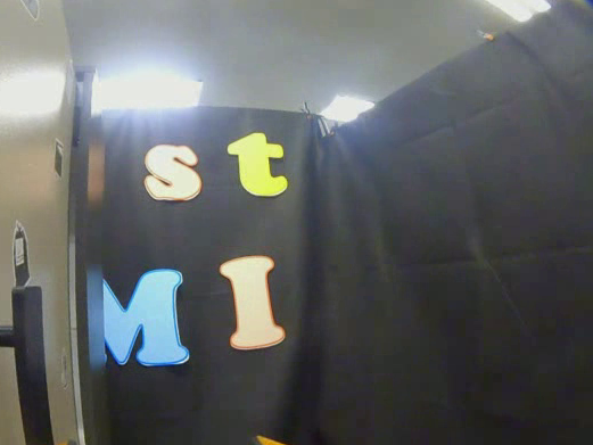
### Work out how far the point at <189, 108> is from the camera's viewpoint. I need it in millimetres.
The camera is 1157 mm from the point at <189, 108>.

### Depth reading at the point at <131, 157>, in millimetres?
Looks like 1000 mm.

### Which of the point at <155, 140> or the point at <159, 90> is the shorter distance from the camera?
Closer: the point at <155, 140>

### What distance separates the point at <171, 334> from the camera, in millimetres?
Estimated at 832 mm.

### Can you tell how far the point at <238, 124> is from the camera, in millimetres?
About 1190 mm from the camera.

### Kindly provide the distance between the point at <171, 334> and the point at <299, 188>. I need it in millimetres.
Straight line: 623 mm.

